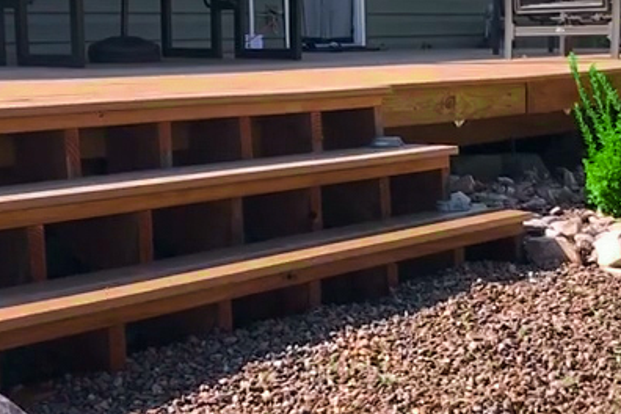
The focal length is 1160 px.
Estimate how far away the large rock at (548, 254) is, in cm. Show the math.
Endpoints: (524, 253), (577, 250)
Actual size ≈ 16.2 cm
Size in the image = √((577 − 524)² + (253 − 250)²) = 53 px
Distance = focal length × actual size / size in the image = 1160 × 16.2 / 53 = 354.6 cm
